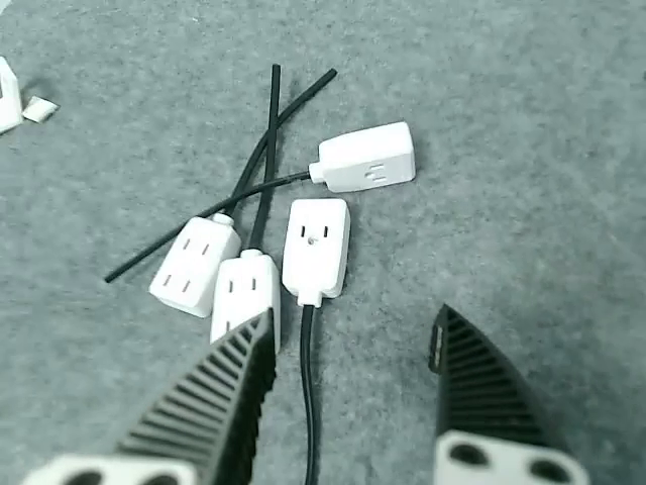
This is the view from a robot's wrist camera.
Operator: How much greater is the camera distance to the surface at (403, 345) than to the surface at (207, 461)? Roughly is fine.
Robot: 12 cm.
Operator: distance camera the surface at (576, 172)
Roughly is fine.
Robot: 22 cm.
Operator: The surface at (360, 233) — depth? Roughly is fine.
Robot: 22 cm.
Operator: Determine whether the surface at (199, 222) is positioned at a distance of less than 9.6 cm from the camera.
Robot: No.
